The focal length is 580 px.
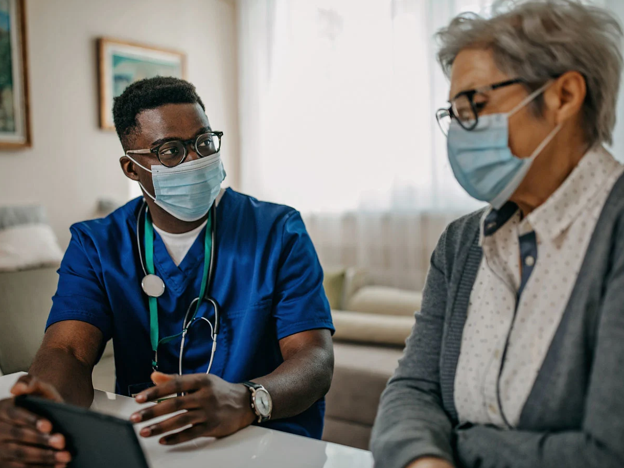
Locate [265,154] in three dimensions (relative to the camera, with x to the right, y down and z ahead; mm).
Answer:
(-338, -578, 4214)

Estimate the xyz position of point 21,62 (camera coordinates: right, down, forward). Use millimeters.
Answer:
(-1502, -885, 2979)

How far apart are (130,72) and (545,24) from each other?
123 inches

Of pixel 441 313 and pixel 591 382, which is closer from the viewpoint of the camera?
pixel 591 382

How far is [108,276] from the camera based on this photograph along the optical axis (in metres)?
1.40

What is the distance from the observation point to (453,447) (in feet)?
2.70

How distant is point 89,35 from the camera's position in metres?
3.33

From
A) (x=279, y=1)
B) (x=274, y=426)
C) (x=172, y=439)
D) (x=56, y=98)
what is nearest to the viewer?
(x=172, y=439)

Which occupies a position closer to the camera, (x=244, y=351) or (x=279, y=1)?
(x=244, y=351)

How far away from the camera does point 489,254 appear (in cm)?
88

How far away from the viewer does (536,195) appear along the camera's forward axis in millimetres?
861

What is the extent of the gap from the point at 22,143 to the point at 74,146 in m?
0.32

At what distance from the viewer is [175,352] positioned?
140cm

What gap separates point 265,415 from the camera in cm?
107

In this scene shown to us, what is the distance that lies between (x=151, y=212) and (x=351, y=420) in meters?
1.36

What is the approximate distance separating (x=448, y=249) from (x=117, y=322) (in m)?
0.85

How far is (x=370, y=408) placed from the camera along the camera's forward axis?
2.38m

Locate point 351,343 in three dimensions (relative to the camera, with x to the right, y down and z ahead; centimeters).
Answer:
(19, 52, 273)

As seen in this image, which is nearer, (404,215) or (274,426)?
(274,426)

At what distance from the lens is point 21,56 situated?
2.97 meters

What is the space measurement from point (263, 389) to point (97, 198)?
8.71ft

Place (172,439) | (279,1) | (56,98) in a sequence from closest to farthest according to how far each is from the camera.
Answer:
(172,439)
(56,98)
(279,1)

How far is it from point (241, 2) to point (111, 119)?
1.47m
